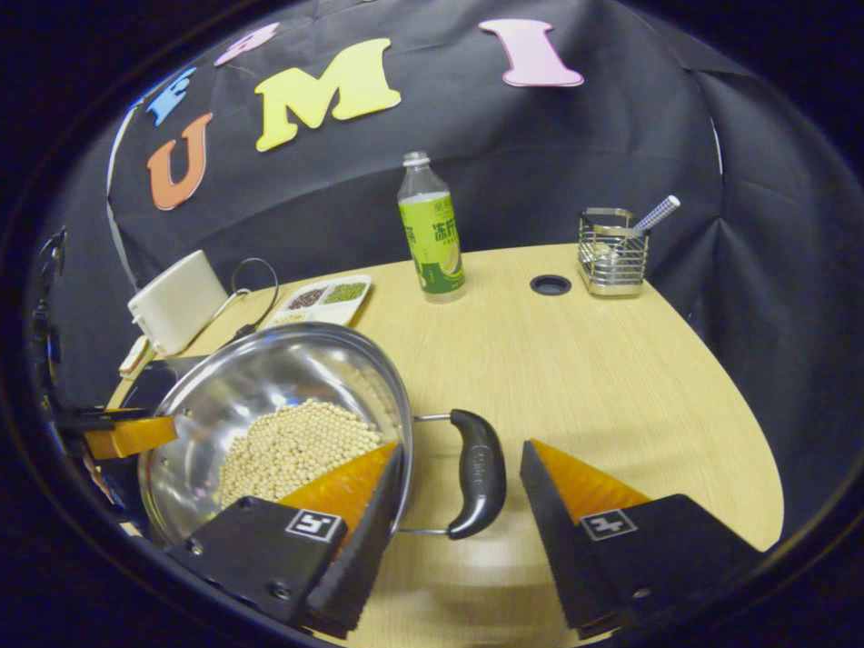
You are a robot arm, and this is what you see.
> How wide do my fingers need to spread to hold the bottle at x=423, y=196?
5.9 cm
